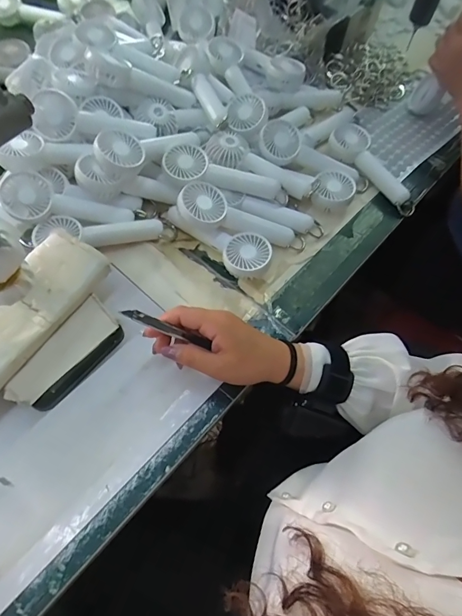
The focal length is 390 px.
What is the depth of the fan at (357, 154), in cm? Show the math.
Edges: (331, 133), (410, 196)
Actual span ≈ 14.4 cm
Span in the image = sqrt((410 - 331)^2 + (196 - 133)^2) = 101 px
Distance from the camera = focal length * actual span / span in the image = 390 * 14.4 / 101 = 55.6 cm
